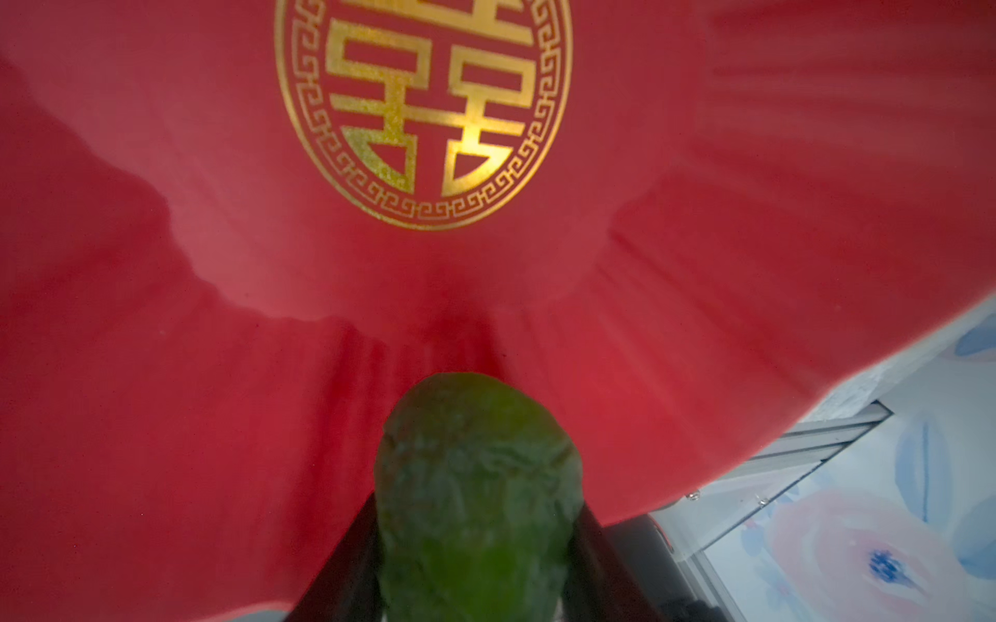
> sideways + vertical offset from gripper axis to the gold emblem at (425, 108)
left by 1.2 cm / up by 9.1 cm
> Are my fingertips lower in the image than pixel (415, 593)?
no
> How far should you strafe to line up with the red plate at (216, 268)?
left by 6.4 cm
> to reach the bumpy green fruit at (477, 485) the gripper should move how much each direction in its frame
left by 0.0 cm / up by 2.8 cm / back by 1.5 cm
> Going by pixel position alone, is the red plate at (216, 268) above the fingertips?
yes
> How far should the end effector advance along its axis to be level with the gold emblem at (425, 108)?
2.3 cm
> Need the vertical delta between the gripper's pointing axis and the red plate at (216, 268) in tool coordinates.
up by 5.8 cm
